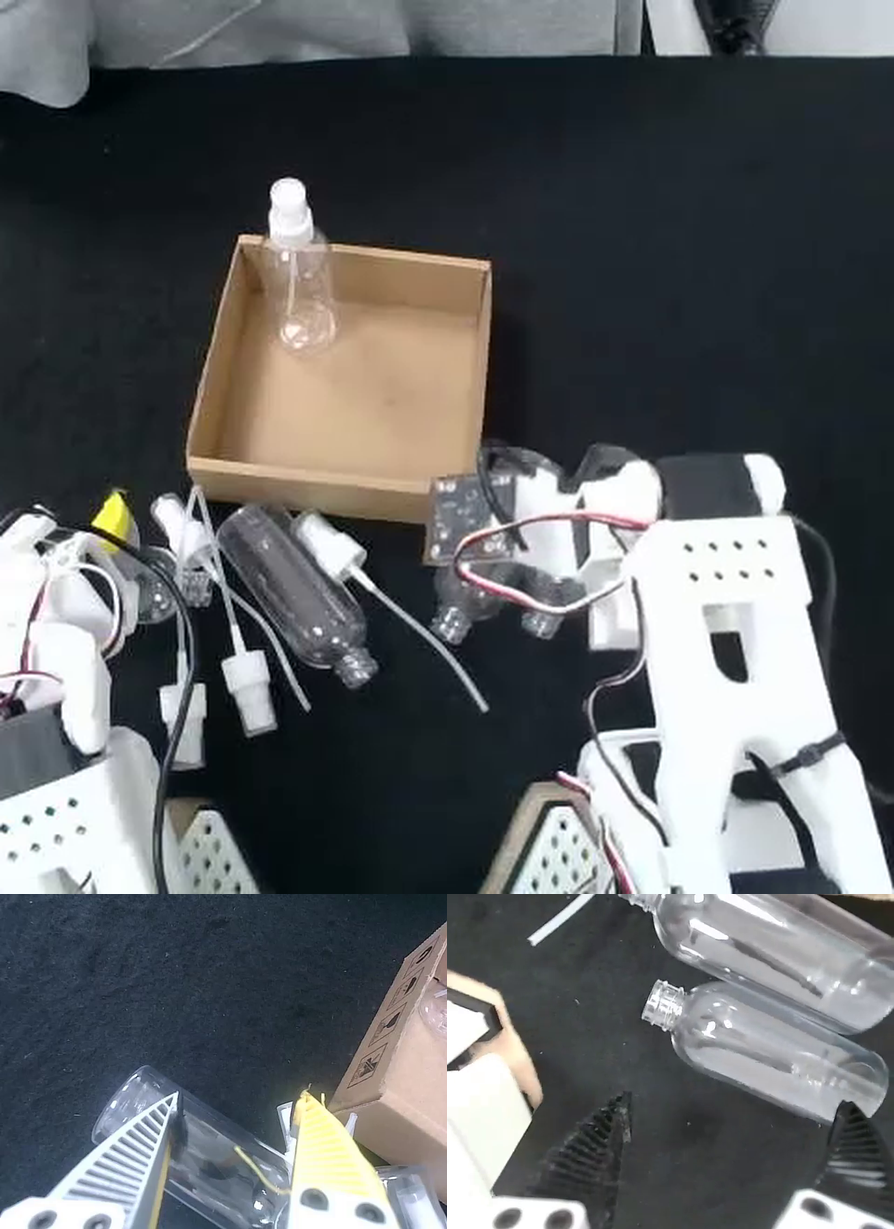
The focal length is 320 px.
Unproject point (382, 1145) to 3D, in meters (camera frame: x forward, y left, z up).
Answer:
(0.161, -0.084, -0.045)

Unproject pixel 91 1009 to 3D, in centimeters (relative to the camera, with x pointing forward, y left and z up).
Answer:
(18.4, 7.2, 2.7)

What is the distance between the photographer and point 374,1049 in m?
0.17

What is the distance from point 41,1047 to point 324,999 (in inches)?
6.85

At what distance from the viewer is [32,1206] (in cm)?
6.8

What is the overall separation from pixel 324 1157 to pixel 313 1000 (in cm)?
14.0

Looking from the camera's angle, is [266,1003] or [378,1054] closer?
[378,1054]

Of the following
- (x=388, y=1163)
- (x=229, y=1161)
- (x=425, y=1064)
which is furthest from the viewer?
(x=425, y=1064)

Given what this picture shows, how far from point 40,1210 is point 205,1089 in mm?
115

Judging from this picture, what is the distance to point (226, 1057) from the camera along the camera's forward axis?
0.611ft

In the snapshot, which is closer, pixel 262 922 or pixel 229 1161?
pixel 229 1161

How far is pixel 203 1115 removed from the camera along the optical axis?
0.502 feet

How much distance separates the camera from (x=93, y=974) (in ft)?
0.63

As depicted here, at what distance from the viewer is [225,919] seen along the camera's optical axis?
225 mm

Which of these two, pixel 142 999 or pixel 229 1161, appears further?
pixel 142 999

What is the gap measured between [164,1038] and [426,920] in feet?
0.78

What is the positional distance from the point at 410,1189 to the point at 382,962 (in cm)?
15.5

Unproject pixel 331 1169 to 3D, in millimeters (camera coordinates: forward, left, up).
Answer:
(87, -32, -31)

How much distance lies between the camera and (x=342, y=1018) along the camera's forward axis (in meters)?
0.21

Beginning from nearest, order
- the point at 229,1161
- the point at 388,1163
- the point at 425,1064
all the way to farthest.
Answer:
the point at 229,1161 < the point at 388,1163 < the point at 425,1064

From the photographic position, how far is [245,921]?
0.23 meters

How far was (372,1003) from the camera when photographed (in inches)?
8.54

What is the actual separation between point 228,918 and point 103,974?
0.315 ft
